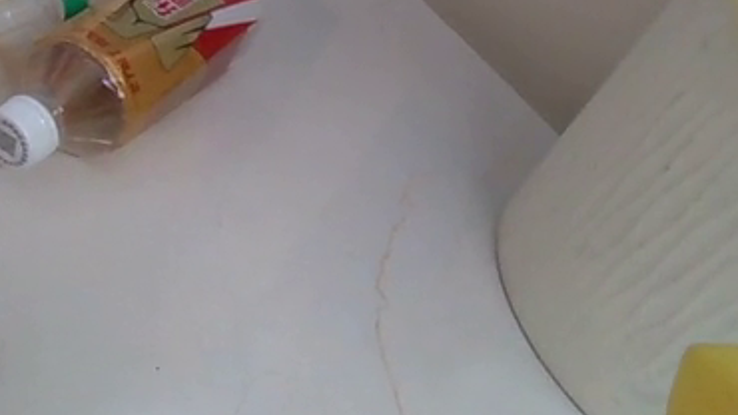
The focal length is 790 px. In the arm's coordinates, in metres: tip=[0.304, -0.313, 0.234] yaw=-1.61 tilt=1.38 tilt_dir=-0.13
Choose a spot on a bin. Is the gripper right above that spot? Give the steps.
Bin: at (663, 216)
Where the gripper would land: below the image
Gap right in the image ≈ 0.227 m
Gap up in the image ≈ 0.188 m
Image right, in the arm's axes = (cos(yaw), sin(yaw)) = (cos(-1.61), sin(-1.61)) = (-0.039, -0.999)
Image up, in the arm's axes = (-sin(yaw), cos(yaw)) = (0.999, -0.039)
Move = gap right × image right + gap up × image up = 0.227 × (-0.039, -0.999) + 0.188 × (0.999, -0.039) = (0.179, -0.234) m
Target = tip + move = (0.304, -0.313) + (0.179, -0.234) = (0.483, -0.547) m
Distance to move = √(0.179² + (-0.234)²) = 0.295 m
Lined up (within 0.02 m)? 0.295 ≥ 0.02, so no
